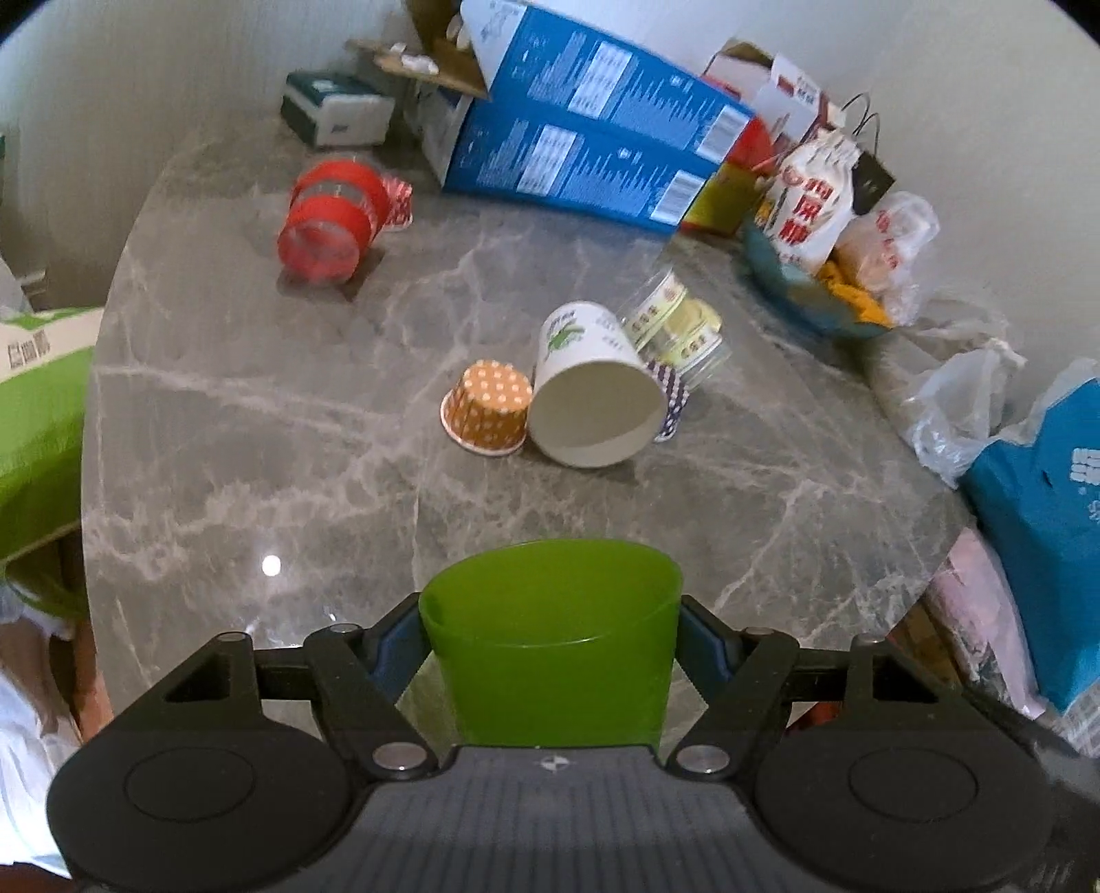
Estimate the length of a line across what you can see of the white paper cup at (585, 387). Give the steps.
Real size ≈ 6.6 cm
Endpoints: (527, 426), (638, 354)
Size in pixels = sqrt((638 - 527)^2 + (426 - 354)^2) = 132 px
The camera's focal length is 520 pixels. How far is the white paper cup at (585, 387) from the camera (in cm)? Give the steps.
Depth = focal length * real size / size in pixels = 520 * 6.6 / 132 = 26.0 cm
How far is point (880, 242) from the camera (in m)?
0.478
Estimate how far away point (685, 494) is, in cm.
30.6
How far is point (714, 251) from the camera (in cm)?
61.0
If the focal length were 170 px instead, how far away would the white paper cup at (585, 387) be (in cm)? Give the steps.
Depth = focal length * real size / size in pixels = 170 * 6.6 / 132 = 8.5 cm
